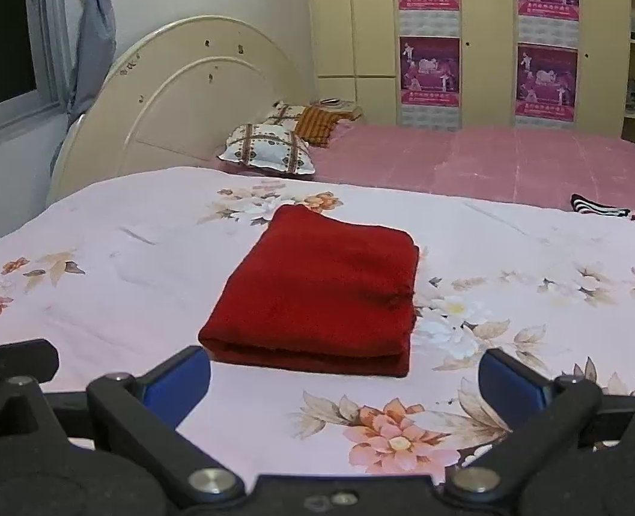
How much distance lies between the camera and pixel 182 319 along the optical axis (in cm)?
53.4

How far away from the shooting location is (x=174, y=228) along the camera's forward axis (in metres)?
0.75

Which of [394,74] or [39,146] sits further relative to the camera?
[394,74]

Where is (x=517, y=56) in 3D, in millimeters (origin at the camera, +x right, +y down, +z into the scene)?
(1226, -1258, 2377)

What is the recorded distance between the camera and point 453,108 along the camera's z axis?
271.3 cm

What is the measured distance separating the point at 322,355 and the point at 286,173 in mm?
1379

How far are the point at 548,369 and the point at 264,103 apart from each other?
7.233 feet

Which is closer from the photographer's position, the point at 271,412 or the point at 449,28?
the point at 271,412

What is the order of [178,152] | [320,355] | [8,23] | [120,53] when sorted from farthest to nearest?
[178,152]
[120,53]
[8,23]
[320,355]

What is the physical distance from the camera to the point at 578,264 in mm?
559

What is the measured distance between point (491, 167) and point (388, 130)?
91.9 cm

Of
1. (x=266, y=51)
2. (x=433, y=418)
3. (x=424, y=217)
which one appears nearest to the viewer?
(x=433, y=418)

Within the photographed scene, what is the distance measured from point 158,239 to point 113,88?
0.99m

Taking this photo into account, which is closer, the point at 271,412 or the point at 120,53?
the point at 271,412

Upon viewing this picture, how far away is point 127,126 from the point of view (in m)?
1.49

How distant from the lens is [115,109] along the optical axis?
4.651 feet

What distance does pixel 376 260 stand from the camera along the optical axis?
1.749ft

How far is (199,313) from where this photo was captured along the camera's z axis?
54.4 cm

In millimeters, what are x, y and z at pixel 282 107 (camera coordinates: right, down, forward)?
(-206, -840, 2401)

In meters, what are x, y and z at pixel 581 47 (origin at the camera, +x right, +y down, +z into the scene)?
(1.604, -1.301, 2.175)

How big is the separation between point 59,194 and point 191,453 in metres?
1.47

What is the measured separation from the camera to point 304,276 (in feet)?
1.67

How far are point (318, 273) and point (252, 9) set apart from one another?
213.6 cm
